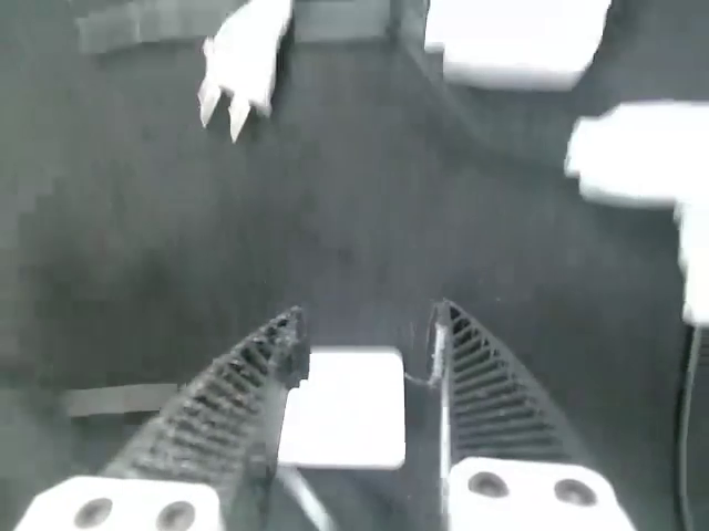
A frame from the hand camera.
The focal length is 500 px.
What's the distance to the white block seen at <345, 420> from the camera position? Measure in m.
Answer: It's roughly 0.172 m from the lens.
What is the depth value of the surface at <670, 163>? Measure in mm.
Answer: 157 mm from the camera.
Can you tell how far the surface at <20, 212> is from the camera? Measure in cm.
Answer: It's about 20.1 cm away.
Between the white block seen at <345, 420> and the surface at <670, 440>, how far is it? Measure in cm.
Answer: Approximately 11.2 cm.
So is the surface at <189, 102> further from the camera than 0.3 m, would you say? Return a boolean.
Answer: False
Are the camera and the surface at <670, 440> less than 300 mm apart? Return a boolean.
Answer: True
